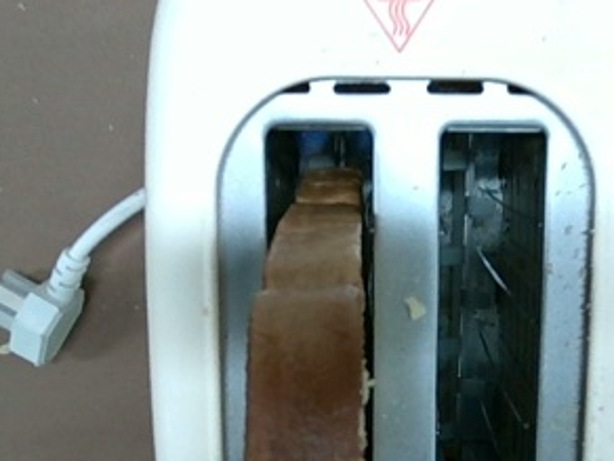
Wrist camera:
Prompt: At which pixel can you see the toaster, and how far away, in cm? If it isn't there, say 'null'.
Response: <406, 17>, 18.6 centimetres

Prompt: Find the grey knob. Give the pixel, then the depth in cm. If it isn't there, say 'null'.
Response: null

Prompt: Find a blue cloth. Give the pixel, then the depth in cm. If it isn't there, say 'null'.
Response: null

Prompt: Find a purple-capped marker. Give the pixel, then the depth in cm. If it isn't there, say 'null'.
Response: null

